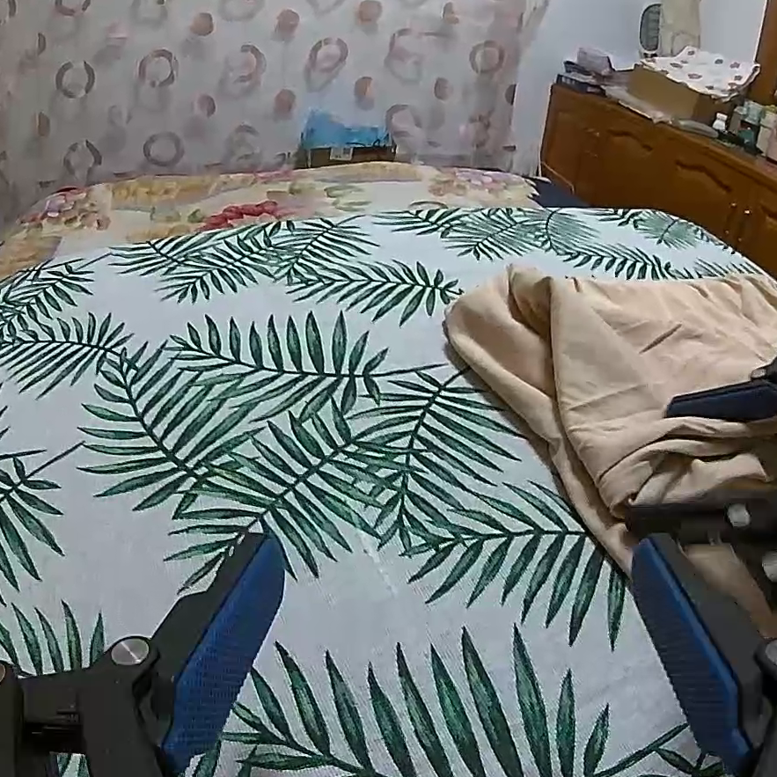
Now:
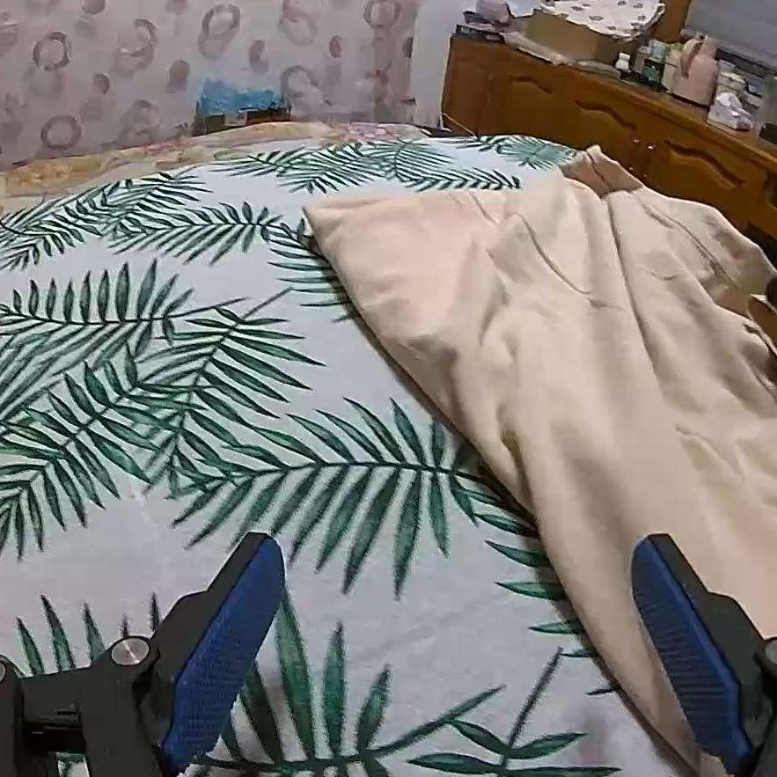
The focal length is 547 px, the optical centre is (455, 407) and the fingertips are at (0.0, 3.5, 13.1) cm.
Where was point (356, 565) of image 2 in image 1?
[578, 621]
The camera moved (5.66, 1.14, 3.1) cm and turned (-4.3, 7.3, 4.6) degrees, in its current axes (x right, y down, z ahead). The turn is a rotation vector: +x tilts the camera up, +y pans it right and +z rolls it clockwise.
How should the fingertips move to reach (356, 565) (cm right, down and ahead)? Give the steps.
In image 1: (578, 621)
Lens distortion: too large to triangulate
Estimated depth ~ 16.3 cm
Right of the camera ~ -3.1 cm
Down from the camera ~ 4.9 cm
Offset = (right, down, depth) - fingertips = (-3.1, 4.9, 16.3) - (0.0, 3.5, 13.1) = (-3.1, 1.4, 3.2) cm
Would closing now pinch that exact spot? no
